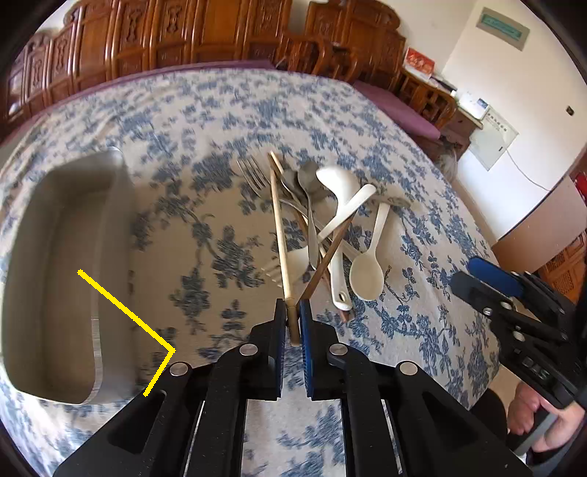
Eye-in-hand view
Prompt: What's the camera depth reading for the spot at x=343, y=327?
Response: That's 17.1 centimetres.

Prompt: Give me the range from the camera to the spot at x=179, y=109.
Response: The camera is 28.8 centimetres from the spot at x=179, y=109.

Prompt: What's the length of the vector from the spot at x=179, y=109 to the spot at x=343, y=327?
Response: Looks like 39.2 centimetres.

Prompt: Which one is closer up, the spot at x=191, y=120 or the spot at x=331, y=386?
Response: The spot at x=331, y=386 is the nearer one.

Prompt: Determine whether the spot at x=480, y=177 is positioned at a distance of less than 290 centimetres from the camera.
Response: yes

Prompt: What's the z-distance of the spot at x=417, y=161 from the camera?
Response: Its depth is about 36.9 centimetres.

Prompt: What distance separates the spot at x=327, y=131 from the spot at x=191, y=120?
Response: Straight line: 21.6 centimetres.

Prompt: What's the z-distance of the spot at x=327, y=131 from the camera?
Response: Roughly 33.1 centimetres from the viewpoint.

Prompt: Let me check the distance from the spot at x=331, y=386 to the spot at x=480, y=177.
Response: Around 187.3 centimetres, point to point.

